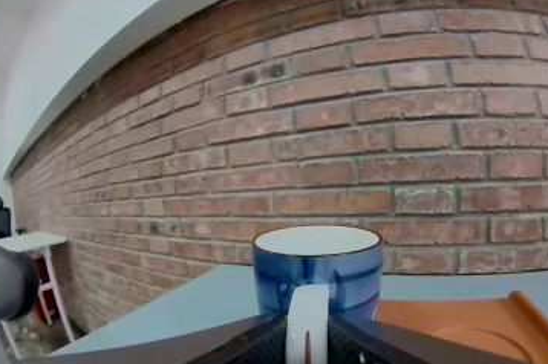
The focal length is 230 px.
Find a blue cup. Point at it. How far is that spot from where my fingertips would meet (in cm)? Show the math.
Where the fingertips would meet: at (289, 312), depth ≈ 10.7 cm
Blue cup: at (343, 257), depth ≈ 11.4 cm
Forward = object depth − fingertip depth = 11.4 − 10.7 = 0.7 cm
Right of the fingertips ≈ 2.7 cm
Down from the fingertips ≈ -2.6 cm
Straight-line distance = √(forward² + right² + down²) = √(0.7² + 2.7² + (-2.6)²) = 3.8 cm
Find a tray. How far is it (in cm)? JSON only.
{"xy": [496, 317], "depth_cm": 15.2}
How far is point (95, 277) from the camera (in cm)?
85.4
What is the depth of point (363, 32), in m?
0.388
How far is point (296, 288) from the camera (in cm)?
11.2
